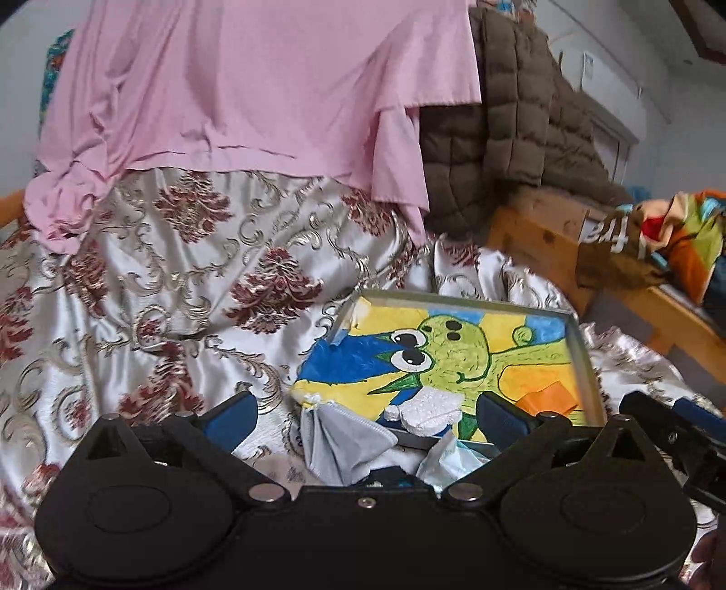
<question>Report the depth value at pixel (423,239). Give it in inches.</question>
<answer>29.8 inches</answer>
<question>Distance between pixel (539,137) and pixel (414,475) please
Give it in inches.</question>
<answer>27.5 inches</answer>
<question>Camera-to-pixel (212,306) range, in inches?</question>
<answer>18.8 inches</answer>
